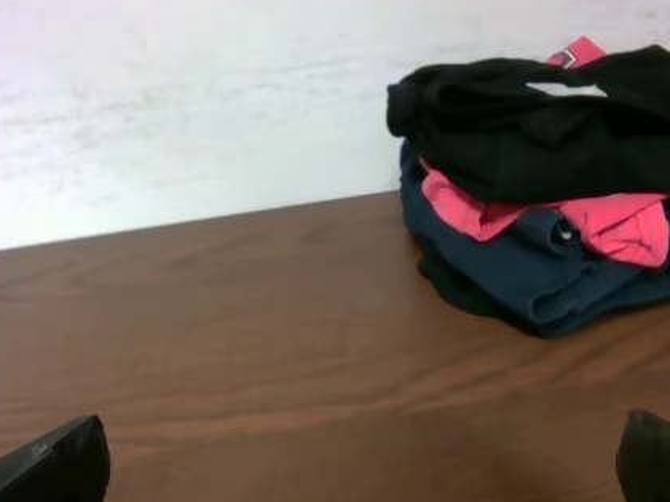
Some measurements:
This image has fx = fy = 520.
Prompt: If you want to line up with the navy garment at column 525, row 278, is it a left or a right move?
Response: Right.

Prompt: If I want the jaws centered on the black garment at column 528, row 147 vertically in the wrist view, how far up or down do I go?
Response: Up 2 millimeters.

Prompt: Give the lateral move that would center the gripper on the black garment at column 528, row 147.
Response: Right 110 millimeters.

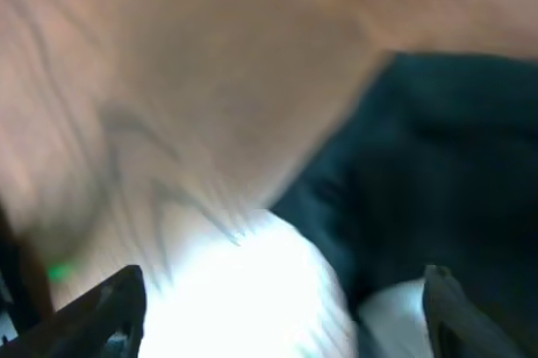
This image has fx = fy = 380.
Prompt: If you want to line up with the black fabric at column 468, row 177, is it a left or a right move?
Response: Right.

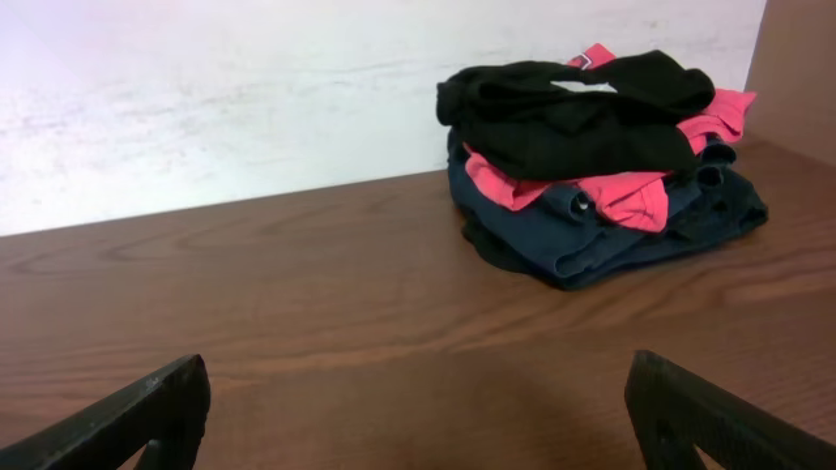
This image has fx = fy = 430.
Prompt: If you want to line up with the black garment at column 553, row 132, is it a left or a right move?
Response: Right.

